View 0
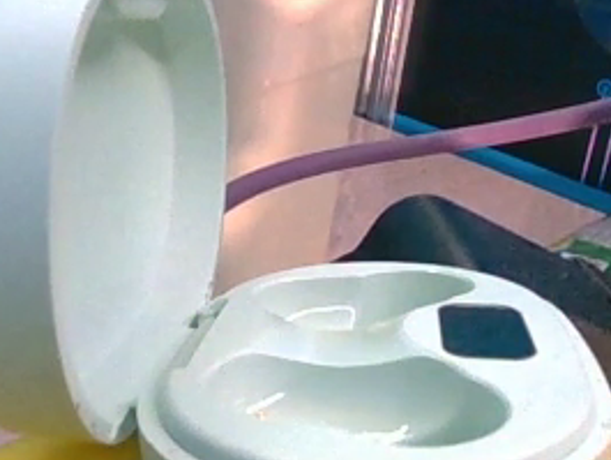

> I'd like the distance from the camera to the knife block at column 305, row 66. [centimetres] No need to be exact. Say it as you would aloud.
forty-nine centimetres
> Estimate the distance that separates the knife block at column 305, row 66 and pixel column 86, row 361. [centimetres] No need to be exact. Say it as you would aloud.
forty-three centimetres
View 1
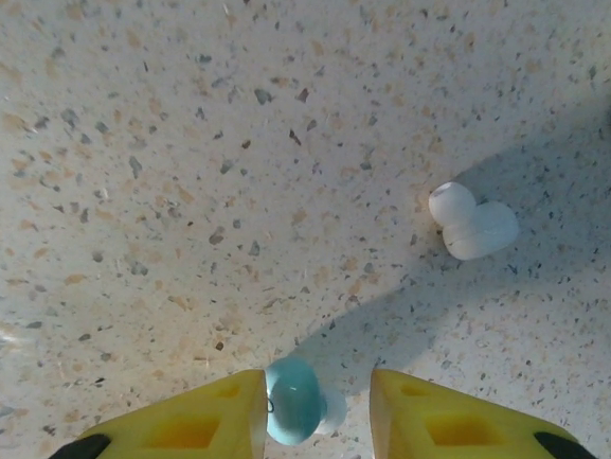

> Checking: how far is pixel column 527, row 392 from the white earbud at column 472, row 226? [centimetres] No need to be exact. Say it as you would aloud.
eight centimetres
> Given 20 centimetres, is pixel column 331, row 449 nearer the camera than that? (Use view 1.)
yes
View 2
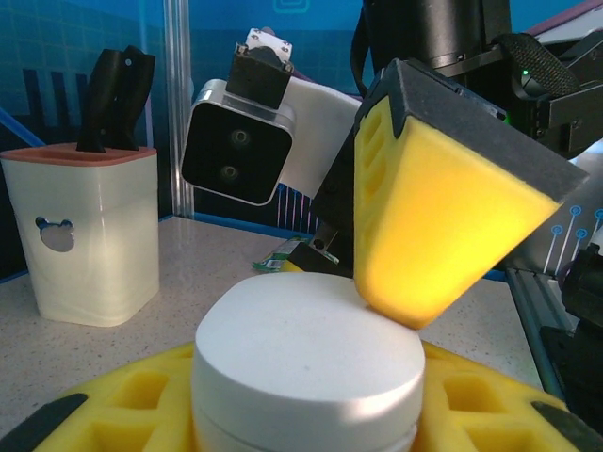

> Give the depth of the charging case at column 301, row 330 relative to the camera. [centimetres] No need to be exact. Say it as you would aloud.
six centimetres
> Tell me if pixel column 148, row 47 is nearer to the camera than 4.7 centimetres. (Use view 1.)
no
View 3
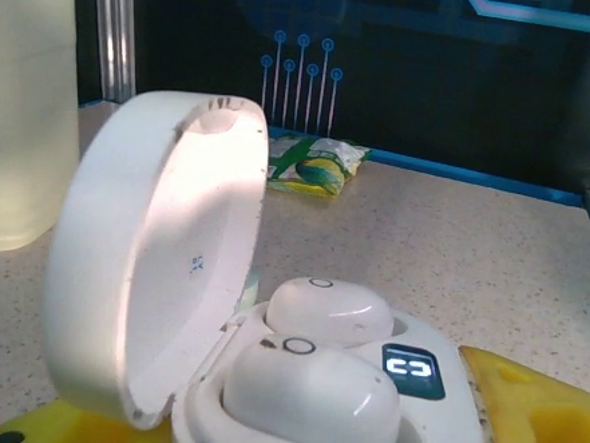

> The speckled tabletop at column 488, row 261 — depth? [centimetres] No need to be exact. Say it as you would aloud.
forty-eight centimetres
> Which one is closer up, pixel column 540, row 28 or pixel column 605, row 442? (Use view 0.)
pixel column 605, row 442
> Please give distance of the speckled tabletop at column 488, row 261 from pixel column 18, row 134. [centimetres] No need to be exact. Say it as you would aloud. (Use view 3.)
forty-one centimetres
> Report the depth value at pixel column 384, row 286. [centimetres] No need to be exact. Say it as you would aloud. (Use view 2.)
seven centimetres
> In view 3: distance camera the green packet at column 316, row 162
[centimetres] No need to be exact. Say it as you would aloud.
fifty-eight centimetres
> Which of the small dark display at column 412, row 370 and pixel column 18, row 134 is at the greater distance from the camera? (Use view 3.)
pixel column 18, row 134
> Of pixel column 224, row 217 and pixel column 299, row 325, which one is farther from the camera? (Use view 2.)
pixel column 224, row 217
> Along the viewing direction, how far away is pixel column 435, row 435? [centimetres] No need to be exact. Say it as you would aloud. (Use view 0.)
seven centimetres
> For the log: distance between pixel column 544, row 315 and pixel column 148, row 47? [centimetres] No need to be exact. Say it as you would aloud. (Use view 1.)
fifteen centimetres
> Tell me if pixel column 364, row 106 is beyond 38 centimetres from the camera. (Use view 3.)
yes
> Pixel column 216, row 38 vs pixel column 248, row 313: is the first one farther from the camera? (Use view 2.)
yes
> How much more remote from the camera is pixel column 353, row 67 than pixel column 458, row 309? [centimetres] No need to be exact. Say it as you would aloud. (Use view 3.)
thirty-one centimetres
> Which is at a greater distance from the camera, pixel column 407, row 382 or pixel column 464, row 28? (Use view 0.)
pixel column 464, row 28
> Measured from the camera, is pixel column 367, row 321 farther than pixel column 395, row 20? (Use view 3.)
no
